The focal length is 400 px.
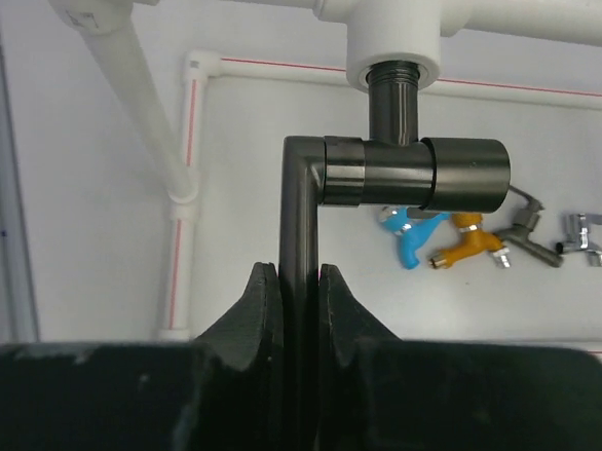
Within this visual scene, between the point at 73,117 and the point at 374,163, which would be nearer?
the point at 374,163

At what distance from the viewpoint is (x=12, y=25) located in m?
0.54

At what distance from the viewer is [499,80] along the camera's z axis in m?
0.62

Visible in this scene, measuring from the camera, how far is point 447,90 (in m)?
0.60

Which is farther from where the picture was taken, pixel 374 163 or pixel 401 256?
pixel 401 256

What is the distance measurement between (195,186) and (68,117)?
0.20 m

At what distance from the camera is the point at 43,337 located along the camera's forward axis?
471 millimetres

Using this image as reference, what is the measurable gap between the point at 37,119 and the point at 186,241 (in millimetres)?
253

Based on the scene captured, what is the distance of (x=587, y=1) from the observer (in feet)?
0.54

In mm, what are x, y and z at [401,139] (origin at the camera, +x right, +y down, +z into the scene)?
(37, -32, 149)

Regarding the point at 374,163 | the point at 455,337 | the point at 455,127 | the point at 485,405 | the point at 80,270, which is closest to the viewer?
the point at 485,405

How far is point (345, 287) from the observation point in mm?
116

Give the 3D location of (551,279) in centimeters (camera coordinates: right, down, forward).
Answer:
(35.9, 7.8, 56.7)

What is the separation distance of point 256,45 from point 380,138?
492 mm

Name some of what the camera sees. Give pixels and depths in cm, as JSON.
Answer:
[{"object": "faucet", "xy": [415, 174], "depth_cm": 14.5}]

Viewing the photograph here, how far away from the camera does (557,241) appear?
58.0 cm

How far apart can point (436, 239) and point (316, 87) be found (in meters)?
0.27

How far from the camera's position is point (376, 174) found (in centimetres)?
14.3
